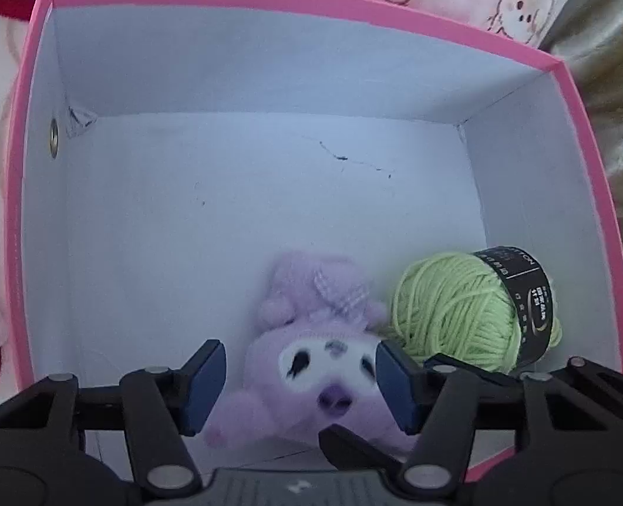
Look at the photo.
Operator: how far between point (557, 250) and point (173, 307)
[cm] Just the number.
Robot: 23.6
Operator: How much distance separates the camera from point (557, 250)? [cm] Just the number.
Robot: 25.4
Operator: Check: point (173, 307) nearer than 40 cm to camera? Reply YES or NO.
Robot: YES
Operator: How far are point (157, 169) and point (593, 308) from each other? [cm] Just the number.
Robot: 27.3
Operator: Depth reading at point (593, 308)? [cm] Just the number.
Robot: 23.1
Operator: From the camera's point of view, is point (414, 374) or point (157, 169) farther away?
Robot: point (157, 169)
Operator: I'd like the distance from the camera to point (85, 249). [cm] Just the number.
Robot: 20.6
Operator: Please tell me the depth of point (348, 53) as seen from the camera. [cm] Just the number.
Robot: 20.8
